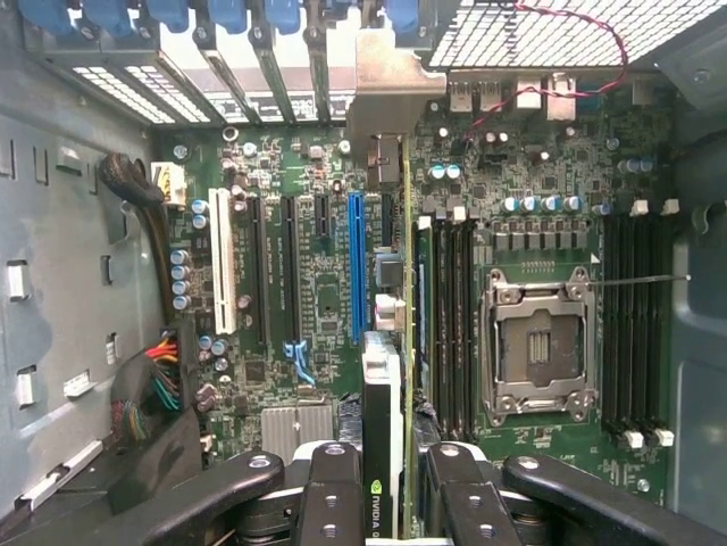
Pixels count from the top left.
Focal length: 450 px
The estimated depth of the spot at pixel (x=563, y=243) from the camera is 27.8 centimeters.
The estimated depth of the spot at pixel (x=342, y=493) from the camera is 8.7 centimeters.
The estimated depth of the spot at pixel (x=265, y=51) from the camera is 16.8 centimeters.
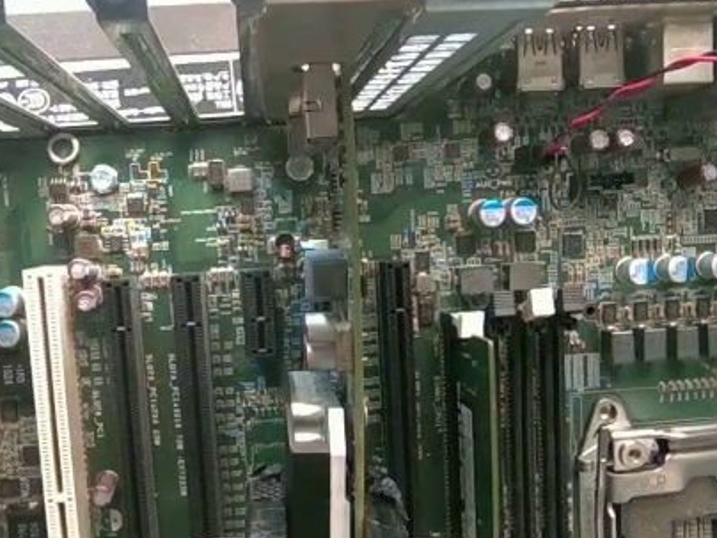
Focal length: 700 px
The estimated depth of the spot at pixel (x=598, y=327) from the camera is 22.6 centimeters.
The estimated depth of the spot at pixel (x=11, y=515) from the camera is 20.0 centimeters.
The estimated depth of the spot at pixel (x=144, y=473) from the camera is 20.6 centimeters.
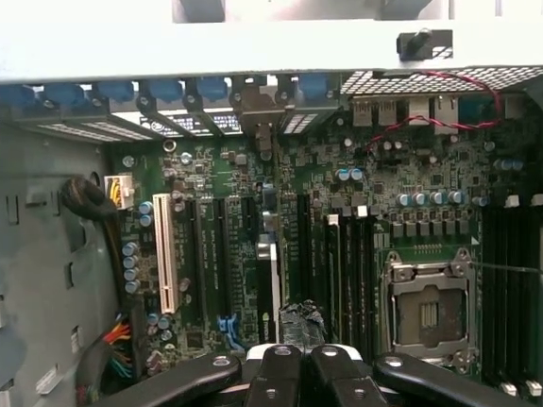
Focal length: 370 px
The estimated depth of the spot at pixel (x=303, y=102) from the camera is 16.6 centimeters.
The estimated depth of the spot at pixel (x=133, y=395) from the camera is 8.4 centimeters.
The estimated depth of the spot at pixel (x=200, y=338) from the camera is 28.2 centimeters.
